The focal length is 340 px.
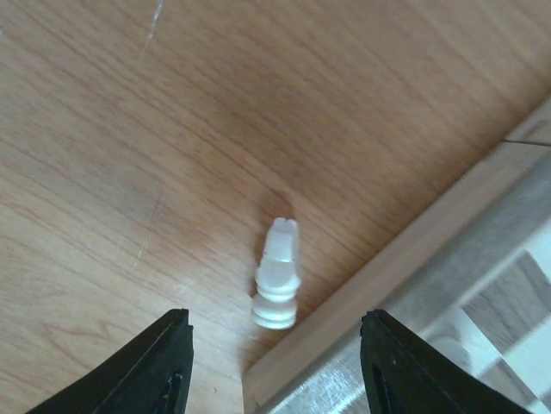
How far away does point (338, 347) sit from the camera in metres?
0.115

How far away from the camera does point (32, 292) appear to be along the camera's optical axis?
0.389ft

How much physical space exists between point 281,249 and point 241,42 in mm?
69

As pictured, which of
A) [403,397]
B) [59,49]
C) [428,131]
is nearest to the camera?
[403,397]

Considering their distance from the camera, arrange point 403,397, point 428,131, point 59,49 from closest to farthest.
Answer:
point 403,397 < point 59,49 < point 428,131

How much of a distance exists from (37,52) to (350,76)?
0.327ft

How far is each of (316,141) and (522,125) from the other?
0.266 feet

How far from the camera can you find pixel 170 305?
0.128m

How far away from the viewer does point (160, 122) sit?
11.1 cm

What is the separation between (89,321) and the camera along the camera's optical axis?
124 mm

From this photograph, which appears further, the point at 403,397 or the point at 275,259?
the point at 275,259

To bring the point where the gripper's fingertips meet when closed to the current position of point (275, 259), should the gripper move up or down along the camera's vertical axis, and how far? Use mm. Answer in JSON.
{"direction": "up", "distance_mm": 18}

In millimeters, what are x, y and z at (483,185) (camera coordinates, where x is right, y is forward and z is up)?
(75, 119, 8)

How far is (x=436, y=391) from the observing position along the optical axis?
0.057 m

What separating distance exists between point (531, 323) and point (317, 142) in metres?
0.103

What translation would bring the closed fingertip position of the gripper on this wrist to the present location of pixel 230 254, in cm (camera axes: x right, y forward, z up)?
(-1.7, 3.1, 1.8)

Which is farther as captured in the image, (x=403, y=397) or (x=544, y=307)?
(x=544, y=307)

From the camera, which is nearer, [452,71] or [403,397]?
[403,397]

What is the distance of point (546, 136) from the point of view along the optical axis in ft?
0.374

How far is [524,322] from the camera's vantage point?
122mm

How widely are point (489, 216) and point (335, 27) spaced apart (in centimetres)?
8.1

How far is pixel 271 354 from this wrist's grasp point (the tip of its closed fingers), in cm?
4.9

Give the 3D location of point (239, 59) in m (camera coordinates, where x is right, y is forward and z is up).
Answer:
(-0.011, 0.110, 0.049)

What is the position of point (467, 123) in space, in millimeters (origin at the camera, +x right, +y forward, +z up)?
(74, 127, 32)

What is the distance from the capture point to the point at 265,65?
112mm

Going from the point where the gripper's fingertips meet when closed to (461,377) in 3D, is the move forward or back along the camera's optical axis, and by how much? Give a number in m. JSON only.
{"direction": "back", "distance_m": 0.037}

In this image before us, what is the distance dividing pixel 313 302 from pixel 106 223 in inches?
3.30
